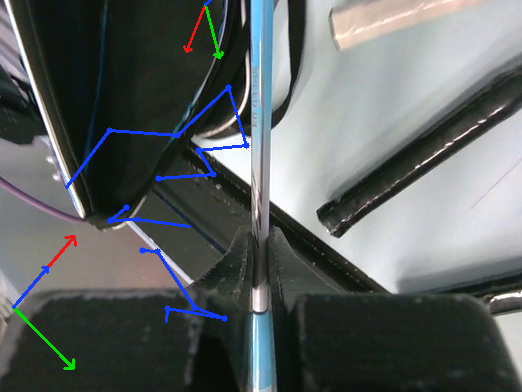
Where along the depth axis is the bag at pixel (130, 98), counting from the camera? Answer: From the viewpoint of this photo, the bag at pixel (130, 98) is 28.9 centimeters away.
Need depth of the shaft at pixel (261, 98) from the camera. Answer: The image puts the shaft at pixel (261, 98) at a depth of 11.4 centimeters.
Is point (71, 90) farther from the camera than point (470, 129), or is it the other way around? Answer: Looking at point (71, 90) and point (470, 129), the one further back is point (71, 90).
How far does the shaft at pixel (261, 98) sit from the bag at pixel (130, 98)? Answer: The shaft at pixel (261, 98) lies at a distance from the bag at pixel (130, 98) of about 22.0 centimeters.
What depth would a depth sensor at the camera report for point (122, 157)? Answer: The image puts point (122, 157) at a depth of 28.2 centimeters.
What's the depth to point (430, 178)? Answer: Relative to the camera, point (430, 178) sits at a depth of 23.6 centimeters.
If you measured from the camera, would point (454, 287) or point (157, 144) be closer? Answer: Comparing point (454, 287) with point (157, 144), the nearer to the camera is point (454, 287).
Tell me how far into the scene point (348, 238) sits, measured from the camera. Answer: Looking through the camera, point (348, 238) is about 27.7 centimeters away.
